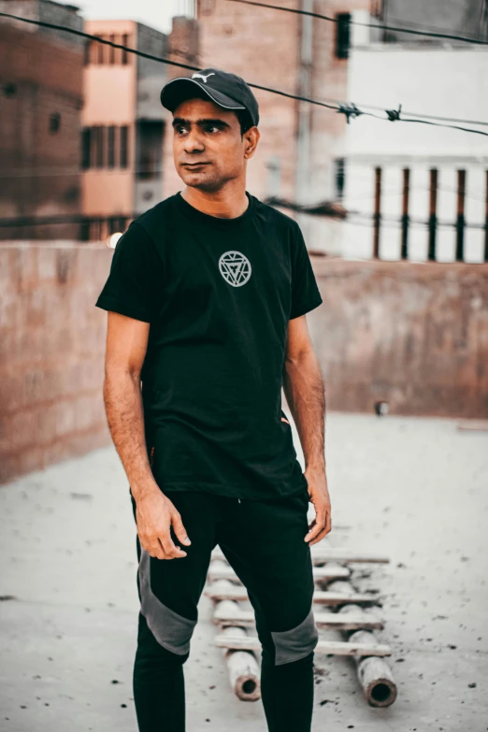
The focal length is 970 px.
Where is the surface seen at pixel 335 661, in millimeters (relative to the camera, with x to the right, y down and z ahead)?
(393, 1274, 4168)

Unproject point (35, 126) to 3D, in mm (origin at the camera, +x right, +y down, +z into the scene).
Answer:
(-5366, -6147, 24828)

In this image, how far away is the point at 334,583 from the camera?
490cm

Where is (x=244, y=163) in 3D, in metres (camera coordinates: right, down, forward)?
(0.00, -0.57, 2.70)

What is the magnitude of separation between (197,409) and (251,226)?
0.53 metres

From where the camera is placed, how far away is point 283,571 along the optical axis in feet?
8.34

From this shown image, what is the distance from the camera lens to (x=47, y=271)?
786 centimetres

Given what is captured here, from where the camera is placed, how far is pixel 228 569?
5074mm

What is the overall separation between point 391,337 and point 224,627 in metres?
7.54

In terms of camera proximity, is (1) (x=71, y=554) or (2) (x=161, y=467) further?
(1) (x=71, y=554)

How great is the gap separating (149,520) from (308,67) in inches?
788

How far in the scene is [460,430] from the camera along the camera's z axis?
10.6 meters

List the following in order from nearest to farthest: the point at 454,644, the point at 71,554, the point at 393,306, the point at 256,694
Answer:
the point at 256,694 → the point at 454,644 → the point at 71,554 → the point at 393,306

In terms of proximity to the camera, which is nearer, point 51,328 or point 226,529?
point 226,529

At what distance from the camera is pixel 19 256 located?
24.2 feet

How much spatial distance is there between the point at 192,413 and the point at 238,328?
0.25 meters

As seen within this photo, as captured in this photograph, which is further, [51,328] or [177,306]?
[51,328]

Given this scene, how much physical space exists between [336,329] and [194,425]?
9256 mm

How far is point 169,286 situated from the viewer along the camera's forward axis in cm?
247

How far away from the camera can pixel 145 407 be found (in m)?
2.57

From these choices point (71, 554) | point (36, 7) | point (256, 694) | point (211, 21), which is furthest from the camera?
point (36, 7)

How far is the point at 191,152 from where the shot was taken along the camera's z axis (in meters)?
2.54

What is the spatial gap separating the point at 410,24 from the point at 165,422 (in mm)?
18399
